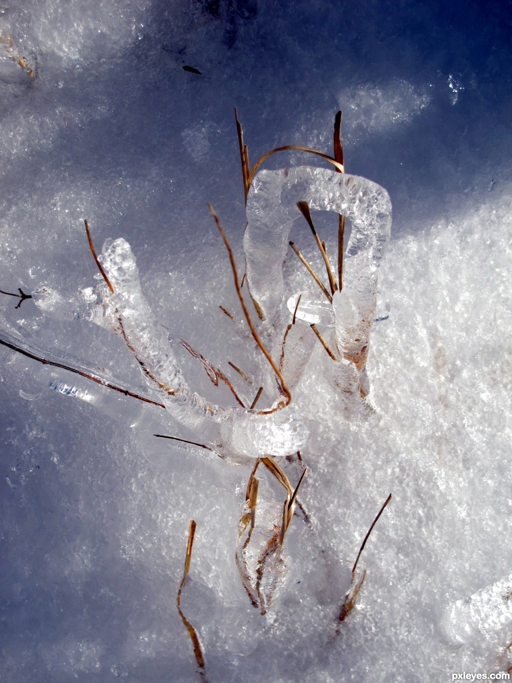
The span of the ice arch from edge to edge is 0.059 m.
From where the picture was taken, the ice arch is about 0.302 m away.
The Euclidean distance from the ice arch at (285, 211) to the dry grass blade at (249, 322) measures 0.055 m.
